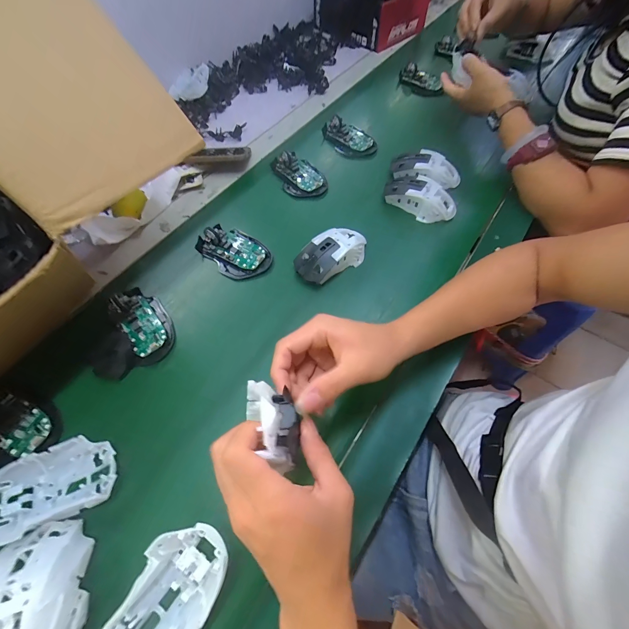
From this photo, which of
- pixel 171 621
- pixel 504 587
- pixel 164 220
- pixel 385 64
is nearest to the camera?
pixel 171 621

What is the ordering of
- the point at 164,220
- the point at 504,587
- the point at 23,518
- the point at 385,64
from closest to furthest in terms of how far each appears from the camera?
the point at 23,518 → the point at 504,587 → the point at 164,220 → the point at 385,64

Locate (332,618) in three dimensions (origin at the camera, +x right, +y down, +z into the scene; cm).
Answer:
(1.1, 18.8, 18.5)

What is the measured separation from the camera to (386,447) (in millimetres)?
318

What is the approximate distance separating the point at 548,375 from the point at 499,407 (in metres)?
0.863

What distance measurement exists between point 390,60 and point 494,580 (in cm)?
103.3

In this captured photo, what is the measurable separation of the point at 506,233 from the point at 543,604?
42.8cm

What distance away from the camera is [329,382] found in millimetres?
240

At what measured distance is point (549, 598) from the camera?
259 mm

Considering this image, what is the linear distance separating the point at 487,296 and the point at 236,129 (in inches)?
21.62

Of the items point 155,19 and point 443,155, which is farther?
point 155,19

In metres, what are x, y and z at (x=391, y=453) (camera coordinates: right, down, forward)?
(0.082, 0.146, 0.315)

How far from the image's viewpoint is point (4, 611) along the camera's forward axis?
8.45 inches

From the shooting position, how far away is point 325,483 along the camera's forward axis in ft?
0.696

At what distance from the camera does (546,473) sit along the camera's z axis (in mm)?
298

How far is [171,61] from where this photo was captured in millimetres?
1031

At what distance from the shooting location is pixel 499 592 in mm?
332

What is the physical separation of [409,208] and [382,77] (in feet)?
1.631

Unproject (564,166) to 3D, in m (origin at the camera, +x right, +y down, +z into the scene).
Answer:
(0.357, -0.211, 0.427)

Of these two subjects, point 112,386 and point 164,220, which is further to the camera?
point 164,220

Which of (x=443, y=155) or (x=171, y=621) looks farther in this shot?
(x=443, y=155)

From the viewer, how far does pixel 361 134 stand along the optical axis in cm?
56.8

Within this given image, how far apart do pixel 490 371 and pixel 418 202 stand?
79.6 cm
